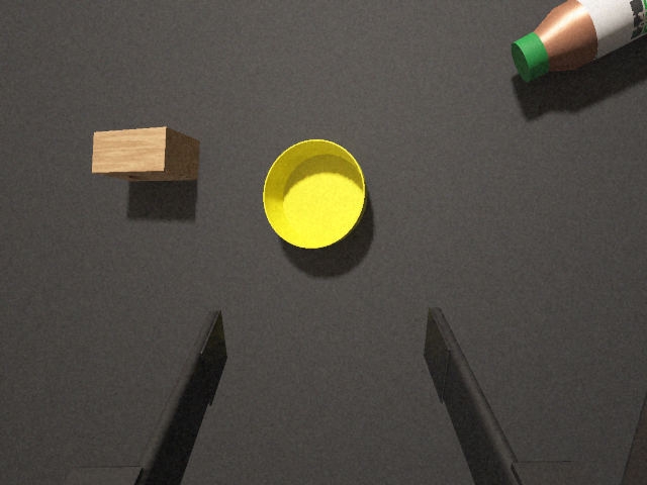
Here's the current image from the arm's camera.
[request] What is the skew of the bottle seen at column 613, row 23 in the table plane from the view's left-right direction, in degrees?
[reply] 23°
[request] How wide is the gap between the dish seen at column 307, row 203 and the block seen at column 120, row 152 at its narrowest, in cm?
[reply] 9.5 cm
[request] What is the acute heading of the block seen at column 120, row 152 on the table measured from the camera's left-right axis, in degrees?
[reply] 3°
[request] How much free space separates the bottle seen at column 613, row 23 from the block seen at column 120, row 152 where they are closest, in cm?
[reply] 29.3 cm
